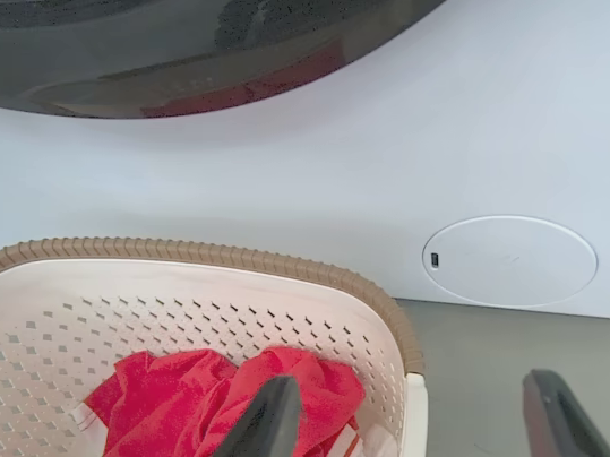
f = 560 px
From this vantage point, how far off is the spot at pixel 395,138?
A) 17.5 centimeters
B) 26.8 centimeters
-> B
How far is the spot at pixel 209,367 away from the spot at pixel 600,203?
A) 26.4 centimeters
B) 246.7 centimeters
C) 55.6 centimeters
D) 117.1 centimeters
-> A
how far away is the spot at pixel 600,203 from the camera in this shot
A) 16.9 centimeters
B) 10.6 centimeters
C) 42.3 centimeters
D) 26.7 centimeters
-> D
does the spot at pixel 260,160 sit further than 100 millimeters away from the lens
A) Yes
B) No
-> A
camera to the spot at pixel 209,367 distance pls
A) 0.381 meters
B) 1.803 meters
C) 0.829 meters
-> A
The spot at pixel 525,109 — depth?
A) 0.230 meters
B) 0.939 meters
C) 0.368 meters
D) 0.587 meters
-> A
